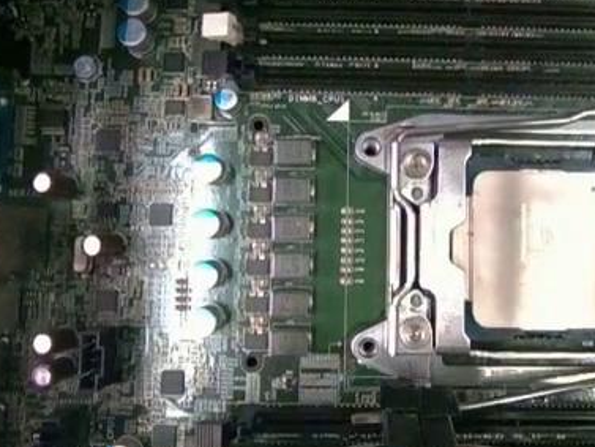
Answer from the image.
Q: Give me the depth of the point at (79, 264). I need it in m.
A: 0.183 meters
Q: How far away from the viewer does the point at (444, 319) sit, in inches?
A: 6.7 inches
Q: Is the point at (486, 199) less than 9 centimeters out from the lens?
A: no
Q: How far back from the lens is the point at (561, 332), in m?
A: 0.169 meters
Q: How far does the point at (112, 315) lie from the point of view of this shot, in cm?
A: 18.6 centimeters
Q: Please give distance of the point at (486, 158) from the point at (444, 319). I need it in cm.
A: 4.6 centimeters
